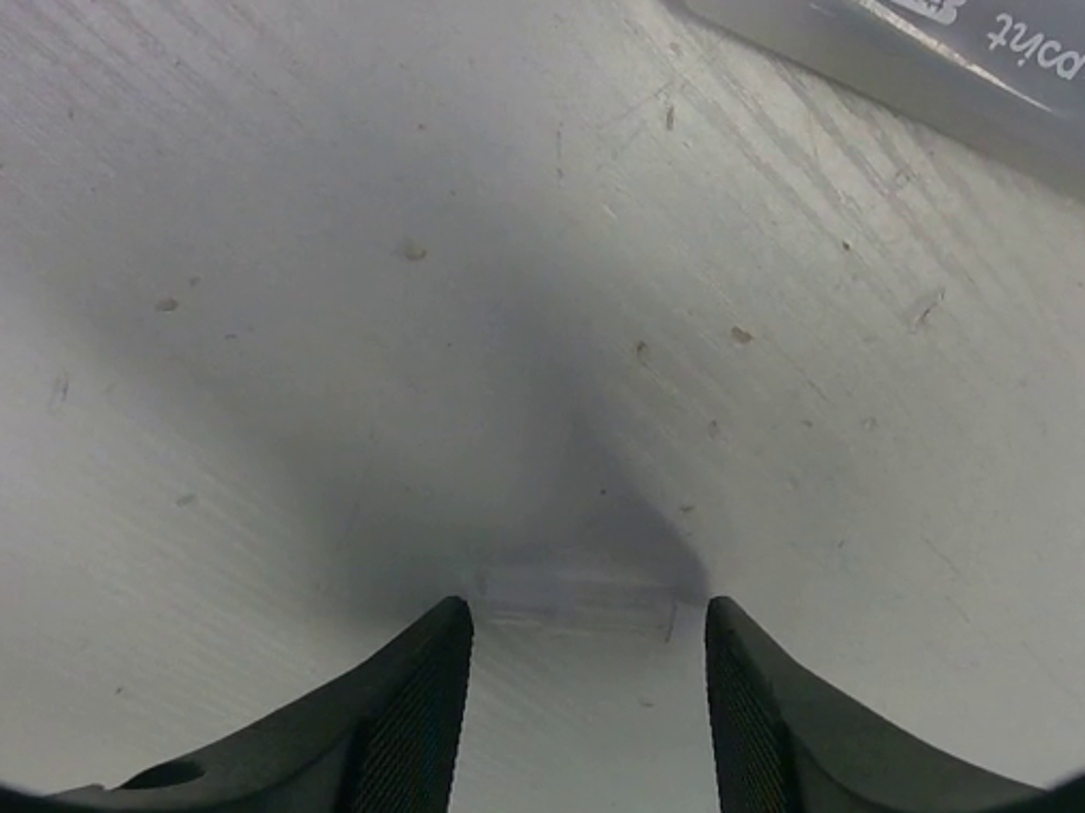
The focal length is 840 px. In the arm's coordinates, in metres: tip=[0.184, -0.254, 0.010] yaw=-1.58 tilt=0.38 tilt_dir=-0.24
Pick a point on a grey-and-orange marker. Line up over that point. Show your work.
Grey-and-orange marker: at (1038, 97)
Spot straight below the gripper: (573, 633)
Offset right in the image ≈ 0.059 m
Offset up in the image ≈ 0.091 m
Image right, in the arm's axes = (cos(yaw), sin(yaw)) = (cos(-1.58), sin(-1.58)) = (-0.009, -1.000)
Image up, in the arm's axes = (-sin(yaw), cos(yaw)) = (1.000, -0.009)
Move = offset right * image right + offset up * image up = 0.059 * (-0.009, -1.000) + 0.091 * (1.000, -0.009) = (0.090, -0.060) m
Goal = tip + move = (0.184, -0.254) + (0.090, -0.060) = (0.274, -0.314) m
Distance to move = sqrt(0.090^2 + (-0.060)^2) = 0.108 m
Lined up before moving (within 0.02 m)? 0.108 >= 0.02, so no
